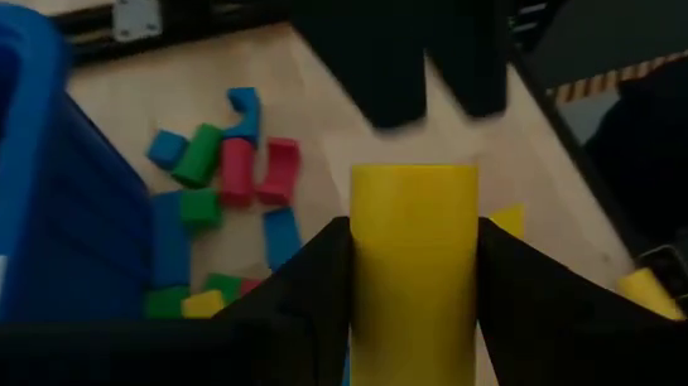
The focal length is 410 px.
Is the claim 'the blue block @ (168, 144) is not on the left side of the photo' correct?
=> No.
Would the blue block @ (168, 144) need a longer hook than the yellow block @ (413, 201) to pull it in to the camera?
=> Yes.
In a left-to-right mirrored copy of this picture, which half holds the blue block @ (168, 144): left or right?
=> Right.
